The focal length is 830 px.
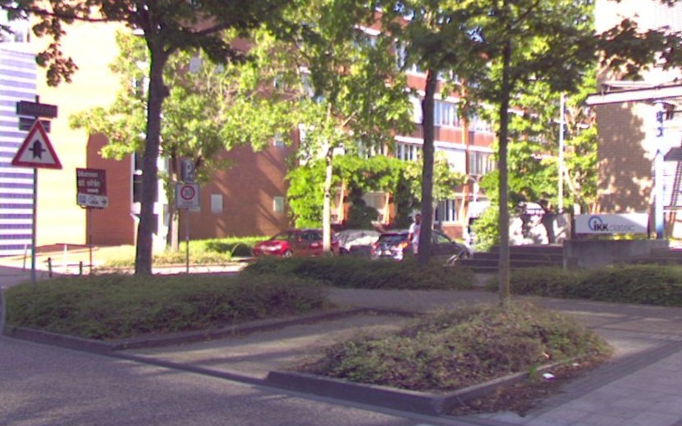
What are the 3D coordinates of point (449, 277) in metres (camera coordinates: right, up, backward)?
(2.12, -1.21, -16.24)

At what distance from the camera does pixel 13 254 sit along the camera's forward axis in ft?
115

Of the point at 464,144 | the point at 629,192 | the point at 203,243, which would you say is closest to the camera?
the point at 629,192

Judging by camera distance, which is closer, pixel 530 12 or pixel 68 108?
pixel 530 12

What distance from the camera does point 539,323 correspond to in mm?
8679

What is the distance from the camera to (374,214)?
169 feet

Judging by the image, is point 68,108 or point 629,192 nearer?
point 629,192

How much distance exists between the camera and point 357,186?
162 feet

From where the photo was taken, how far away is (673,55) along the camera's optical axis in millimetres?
8823

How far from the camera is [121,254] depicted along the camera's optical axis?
38564 mm

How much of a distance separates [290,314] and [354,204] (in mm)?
39394

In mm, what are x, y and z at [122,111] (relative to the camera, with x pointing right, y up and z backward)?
(-8891, 4027, -34218)

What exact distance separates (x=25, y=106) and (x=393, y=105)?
816 inches

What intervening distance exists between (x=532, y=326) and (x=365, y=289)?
8112 millimetres

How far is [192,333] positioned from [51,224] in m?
31.5

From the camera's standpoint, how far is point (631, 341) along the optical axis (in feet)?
31.2

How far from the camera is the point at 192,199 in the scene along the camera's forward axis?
2226 centimetres

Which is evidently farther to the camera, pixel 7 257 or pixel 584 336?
pixel 7 257

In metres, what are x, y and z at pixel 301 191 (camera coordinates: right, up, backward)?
(-2.20, 1.21, -47.47)

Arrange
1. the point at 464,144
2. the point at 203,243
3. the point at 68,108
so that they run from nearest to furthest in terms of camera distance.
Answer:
the point at 68,108
the point at 203,243
the point at 464,144

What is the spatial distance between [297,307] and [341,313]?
2.35ft

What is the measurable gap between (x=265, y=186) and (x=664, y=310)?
3677 centimetres

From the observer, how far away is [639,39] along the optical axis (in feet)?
26.2
